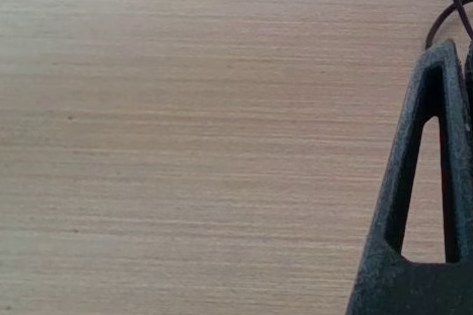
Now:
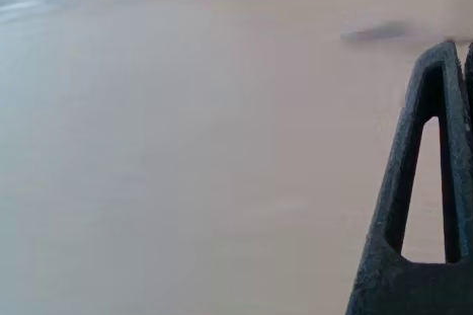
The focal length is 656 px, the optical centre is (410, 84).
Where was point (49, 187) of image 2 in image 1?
out of view
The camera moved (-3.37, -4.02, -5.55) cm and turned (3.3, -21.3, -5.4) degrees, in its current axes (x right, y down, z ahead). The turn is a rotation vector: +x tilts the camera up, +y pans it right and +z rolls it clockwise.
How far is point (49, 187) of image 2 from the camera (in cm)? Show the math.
In image 1: out of view, so can't triangulate
Depth ≈ 52.4 cm
